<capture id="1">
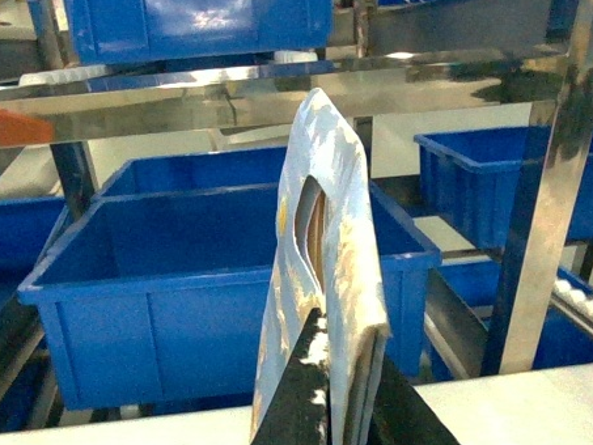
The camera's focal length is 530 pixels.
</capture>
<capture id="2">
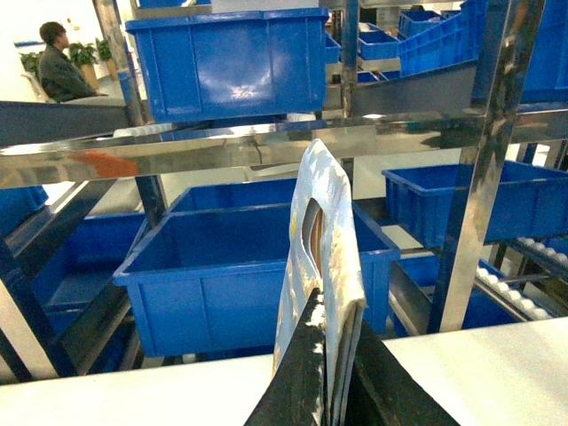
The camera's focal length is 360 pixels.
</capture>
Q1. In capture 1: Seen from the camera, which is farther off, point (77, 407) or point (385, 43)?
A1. Point (385, 43), I'd say.

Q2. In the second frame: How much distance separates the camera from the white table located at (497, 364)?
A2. Somewhere near 20.1 in.

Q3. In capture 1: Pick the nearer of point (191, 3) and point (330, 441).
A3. Point (330, 441) is the nearer one.

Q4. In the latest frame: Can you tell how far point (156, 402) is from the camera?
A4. The depth is 19.4 in.

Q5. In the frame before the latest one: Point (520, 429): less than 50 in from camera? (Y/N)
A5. Y

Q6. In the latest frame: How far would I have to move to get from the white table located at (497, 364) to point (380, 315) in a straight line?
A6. Somewhere around 7.3 in.

